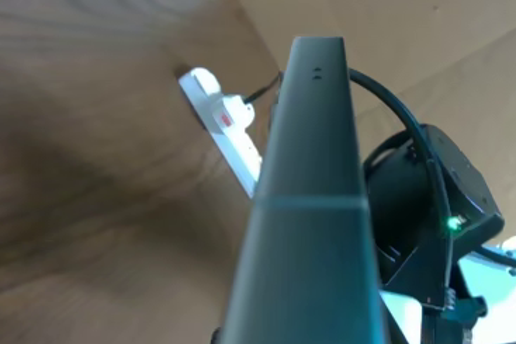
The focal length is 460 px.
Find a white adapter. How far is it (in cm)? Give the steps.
Location: (225, 113)
Opposite edges: (212, 138), (254, 112)
Size in the image = sqrt((254 - 212)^2 + (138 - 112)^2) = 49 px
Actual size ≈ 7.0 cm
Depth = focal length * actual size / size in the image = 460 * 7.0 / 49 = 65.7 cm
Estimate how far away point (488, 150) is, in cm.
97.9
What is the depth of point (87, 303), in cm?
35.7
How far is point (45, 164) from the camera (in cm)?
38.7
